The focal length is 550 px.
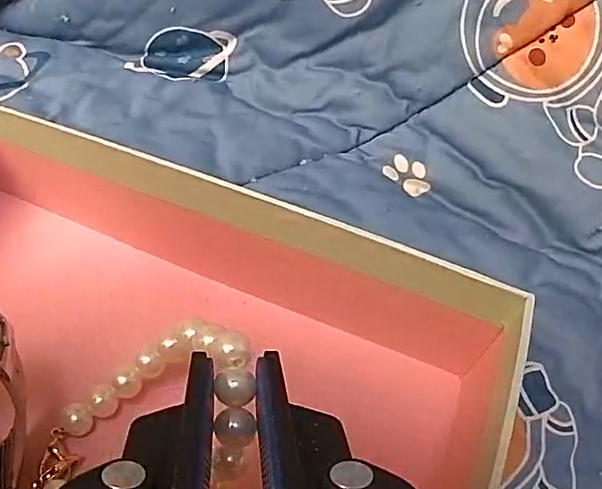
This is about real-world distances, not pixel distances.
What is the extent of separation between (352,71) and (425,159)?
0.05m

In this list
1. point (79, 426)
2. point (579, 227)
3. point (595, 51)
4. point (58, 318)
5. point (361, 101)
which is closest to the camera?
point (79, 426)

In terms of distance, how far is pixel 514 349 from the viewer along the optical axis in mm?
129

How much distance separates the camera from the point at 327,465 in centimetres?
8.8

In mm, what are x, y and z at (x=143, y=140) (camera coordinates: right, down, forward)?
(-65, -44, 221)

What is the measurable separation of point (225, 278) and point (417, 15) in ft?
0.44

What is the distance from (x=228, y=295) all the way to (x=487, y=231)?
0.11 metres

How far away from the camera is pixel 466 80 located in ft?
0.71

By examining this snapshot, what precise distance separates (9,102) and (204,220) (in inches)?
5.34

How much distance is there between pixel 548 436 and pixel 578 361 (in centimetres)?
3.4

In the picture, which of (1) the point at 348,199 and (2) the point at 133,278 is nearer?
(2) the point at 133,278

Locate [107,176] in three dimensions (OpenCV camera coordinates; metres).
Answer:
(-0.060, -0.021, 0.164)

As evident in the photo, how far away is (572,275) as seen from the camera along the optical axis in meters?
0.21

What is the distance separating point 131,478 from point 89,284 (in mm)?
115

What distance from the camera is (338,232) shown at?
0.14m

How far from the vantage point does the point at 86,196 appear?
6.92 inches

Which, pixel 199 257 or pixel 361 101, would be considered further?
pixel 361 101

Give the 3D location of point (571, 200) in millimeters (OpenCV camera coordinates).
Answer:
(113, -17, 209)

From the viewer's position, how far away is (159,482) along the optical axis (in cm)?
7.9

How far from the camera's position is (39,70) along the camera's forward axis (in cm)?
23.8

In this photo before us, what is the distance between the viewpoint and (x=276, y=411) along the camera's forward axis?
100 millimetres

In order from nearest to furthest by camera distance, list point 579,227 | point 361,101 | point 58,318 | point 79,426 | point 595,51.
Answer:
point 79,426 → point 58,318 → point 595,51 → point 579,227 → point 361,101

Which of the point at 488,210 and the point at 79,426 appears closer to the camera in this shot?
the point at 79,426
